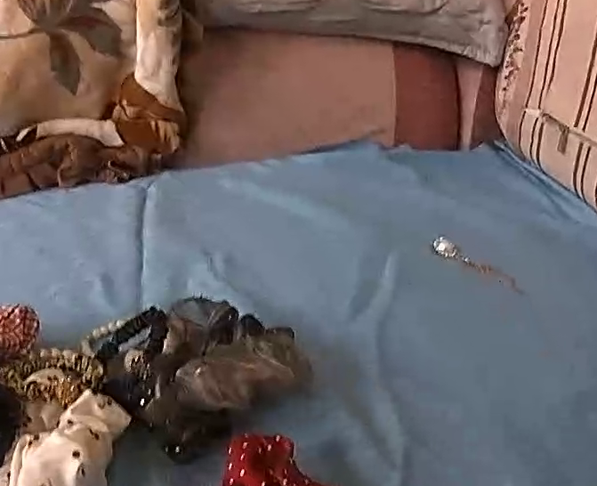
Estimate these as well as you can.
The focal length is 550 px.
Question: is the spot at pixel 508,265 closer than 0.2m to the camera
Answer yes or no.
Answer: no

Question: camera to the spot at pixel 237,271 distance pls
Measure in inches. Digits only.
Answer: 15.9

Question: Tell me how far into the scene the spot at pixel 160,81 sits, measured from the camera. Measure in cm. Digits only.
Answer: 53.2

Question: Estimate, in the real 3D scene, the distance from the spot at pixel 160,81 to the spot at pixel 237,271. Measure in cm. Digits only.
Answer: 24.7

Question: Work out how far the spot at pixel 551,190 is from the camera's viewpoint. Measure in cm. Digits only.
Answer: 58.5

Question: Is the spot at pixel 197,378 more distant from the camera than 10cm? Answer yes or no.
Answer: yes

